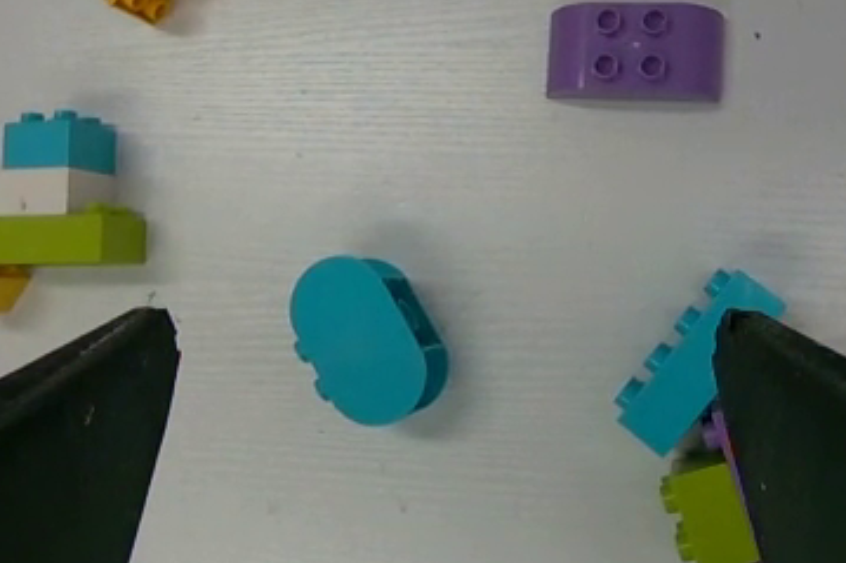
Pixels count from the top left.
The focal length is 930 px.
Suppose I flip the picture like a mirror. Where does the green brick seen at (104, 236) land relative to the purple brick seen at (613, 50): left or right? right
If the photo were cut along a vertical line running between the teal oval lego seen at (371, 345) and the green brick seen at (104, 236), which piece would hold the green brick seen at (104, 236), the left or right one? left
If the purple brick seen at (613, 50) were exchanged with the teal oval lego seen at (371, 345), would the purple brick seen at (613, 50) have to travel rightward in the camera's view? no
